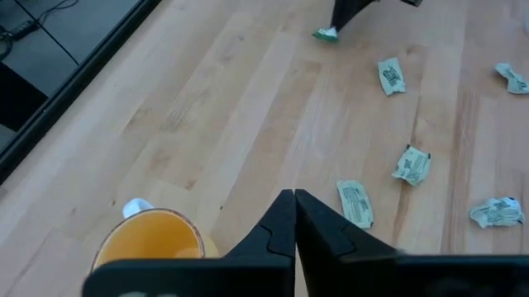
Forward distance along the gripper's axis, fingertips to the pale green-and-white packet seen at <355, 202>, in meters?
around 0.168 meters
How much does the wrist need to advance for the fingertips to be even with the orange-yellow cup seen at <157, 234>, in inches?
around 3.5 inches
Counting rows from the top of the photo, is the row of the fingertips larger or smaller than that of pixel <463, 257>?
smaller
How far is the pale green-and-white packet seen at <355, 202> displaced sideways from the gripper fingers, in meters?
0.090 meters right
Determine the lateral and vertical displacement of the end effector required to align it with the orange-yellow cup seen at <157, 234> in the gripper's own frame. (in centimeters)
10.2 centimeters left, 8.7 centimeters down
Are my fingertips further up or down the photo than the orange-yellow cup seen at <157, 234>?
up
